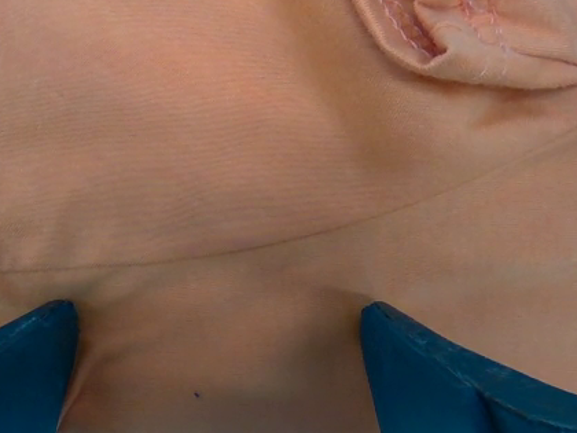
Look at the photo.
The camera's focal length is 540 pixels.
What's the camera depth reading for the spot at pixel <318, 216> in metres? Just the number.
0.140

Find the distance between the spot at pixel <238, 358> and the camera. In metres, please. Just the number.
0.144

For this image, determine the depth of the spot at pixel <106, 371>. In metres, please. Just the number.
0.142

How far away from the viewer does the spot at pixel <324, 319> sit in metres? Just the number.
0.145

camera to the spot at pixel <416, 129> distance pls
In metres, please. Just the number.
0.133

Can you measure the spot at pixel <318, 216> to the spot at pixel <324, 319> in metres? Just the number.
0.028

